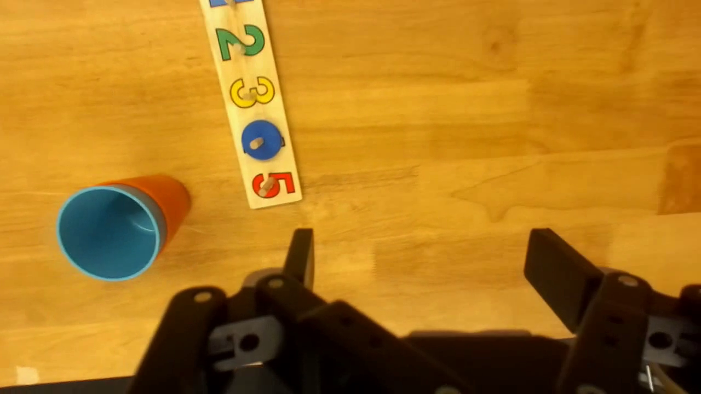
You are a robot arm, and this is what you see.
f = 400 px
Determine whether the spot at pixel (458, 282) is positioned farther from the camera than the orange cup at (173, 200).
Yes.

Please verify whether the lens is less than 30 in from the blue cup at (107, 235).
Yes.

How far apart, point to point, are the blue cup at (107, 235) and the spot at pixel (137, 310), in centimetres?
About 13.4 cm.

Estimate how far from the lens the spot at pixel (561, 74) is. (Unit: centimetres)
About 38.9 cm.

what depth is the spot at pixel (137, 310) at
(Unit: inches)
About 17.2 in.

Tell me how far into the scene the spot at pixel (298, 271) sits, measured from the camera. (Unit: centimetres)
About 12.4 cm.

